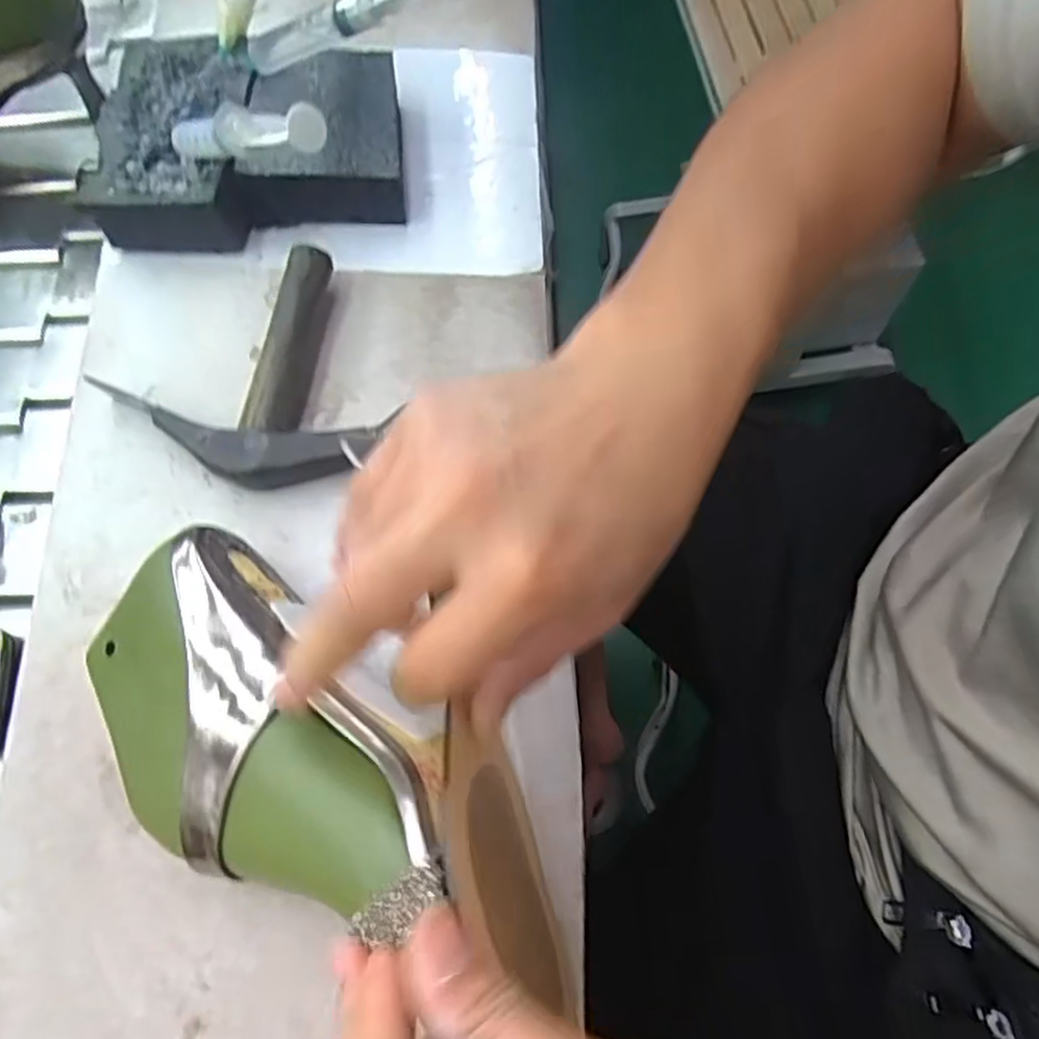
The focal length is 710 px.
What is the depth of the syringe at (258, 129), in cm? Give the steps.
Endpoints: (171, 135), (327, 125)
Real size ≈ 7.1 cm
Apparent size = √((327 − 171)² + (135 − 125)²) = 156 px
Depth = focal length × real size ÷ apparent size = 710 × 7.1 ÷ 156 = 32.3 cm
